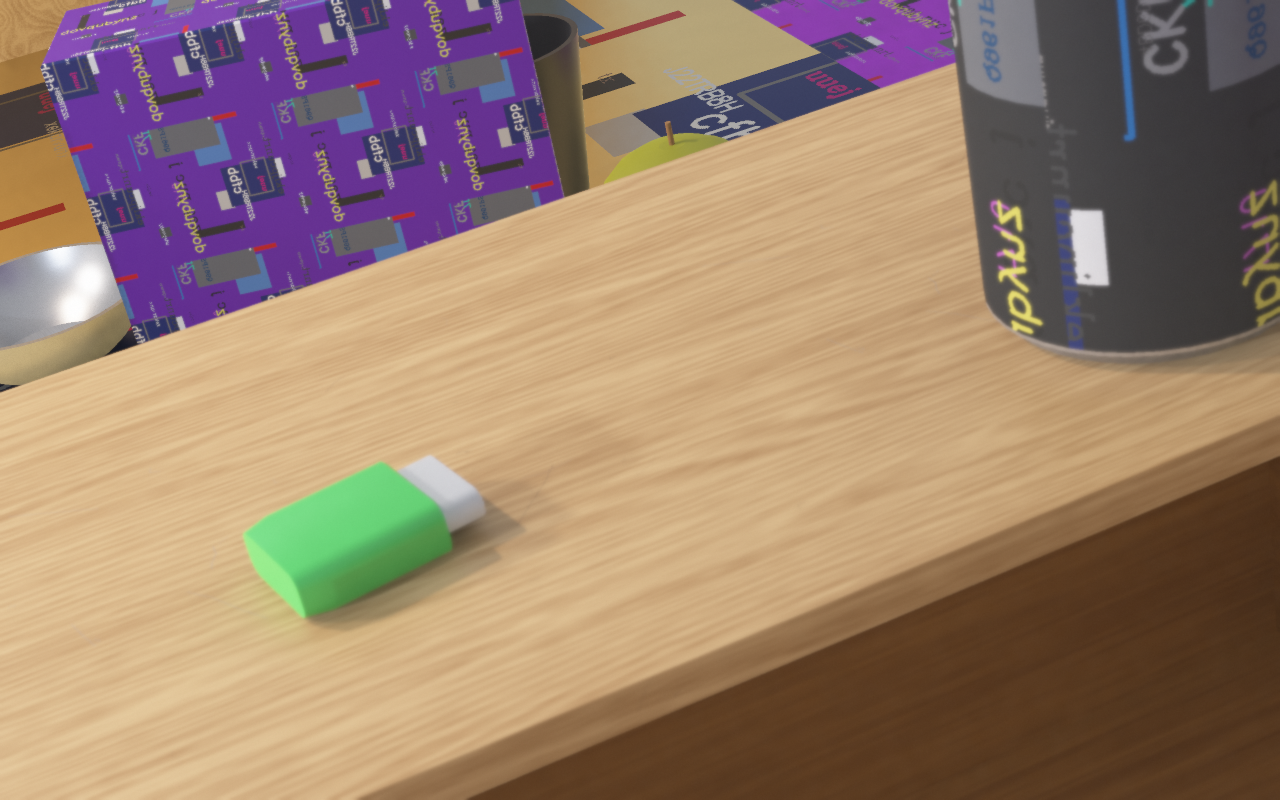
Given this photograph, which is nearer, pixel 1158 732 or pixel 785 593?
pixel 785 593

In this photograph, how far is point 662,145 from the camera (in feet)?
2.848

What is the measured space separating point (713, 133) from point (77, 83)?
43.9 cm

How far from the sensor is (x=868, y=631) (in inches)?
21.49

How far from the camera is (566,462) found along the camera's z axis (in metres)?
0.449

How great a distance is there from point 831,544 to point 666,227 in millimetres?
167

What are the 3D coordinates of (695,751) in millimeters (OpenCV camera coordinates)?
(15, 93, 539)

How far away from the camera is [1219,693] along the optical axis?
58.8 centimetres

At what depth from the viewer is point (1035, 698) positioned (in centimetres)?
58.0

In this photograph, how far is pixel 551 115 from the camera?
0.952 meters

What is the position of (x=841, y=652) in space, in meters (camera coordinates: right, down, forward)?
(0.054, 0.068, 0.545)

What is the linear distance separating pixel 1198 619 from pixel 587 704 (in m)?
0.280

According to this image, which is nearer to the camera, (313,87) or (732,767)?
(732,767)

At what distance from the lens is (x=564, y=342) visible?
0.500 meters

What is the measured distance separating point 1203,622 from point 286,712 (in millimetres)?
311

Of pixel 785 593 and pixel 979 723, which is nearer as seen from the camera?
pixel 785 593

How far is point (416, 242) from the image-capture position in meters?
0.736
